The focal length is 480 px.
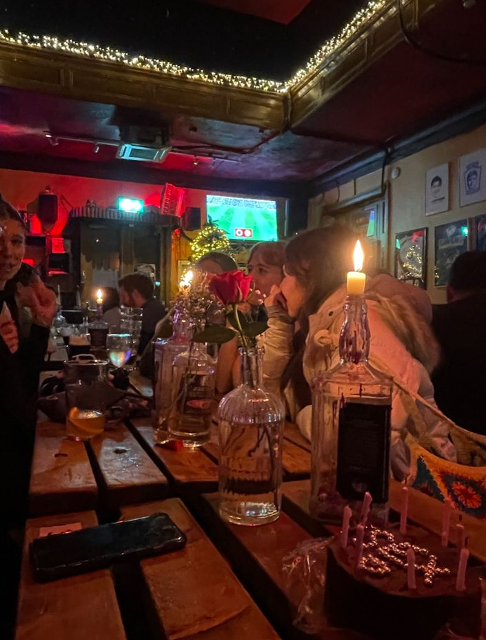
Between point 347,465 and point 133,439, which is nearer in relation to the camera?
point 347,465

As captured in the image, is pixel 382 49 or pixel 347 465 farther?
pixel 382 49

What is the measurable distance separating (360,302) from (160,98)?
204cm

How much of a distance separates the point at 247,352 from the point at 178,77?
6.80 ft

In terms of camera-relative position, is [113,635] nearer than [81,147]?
Yes

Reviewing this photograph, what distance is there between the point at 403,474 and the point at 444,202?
1.70 m

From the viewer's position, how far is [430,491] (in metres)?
0.88

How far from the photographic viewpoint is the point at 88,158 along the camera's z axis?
1058 millimetres

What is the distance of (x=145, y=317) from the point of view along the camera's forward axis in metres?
1.05

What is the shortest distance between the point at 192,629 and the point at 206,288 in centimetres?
62

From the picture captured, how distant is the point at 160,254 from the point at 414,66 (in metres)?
2.00

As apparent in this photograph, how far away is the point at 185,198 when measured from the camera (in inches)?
42.2

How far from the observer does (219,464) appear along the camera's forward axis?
2.27 feet

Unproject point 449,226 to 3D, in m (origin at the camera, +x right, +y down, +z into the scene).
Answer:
(0.97, -0.44, 2.27)

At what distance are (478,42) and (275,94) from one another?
95 cm

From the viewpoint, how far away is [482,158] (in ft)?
7.05

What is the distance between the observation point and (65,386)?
3.34 feet

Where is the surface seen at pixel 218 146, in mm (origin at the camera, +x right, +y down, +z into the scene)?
(-64, -461, 1281)

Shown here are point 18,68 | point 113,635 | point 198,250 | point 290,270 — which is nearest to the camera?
point 113,635

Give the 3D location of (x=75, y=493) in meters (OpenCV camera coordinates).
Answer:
(-0.24, 0.25, 0.70)

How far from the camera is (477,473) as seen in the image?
882 mm

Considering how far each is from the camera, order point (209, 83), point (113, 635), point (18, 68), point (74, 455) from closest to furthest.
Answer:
point (113, 635), point (74, 455), point (18, 68), point (209, 83)

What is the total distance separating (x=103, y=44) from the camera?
2.06 metres
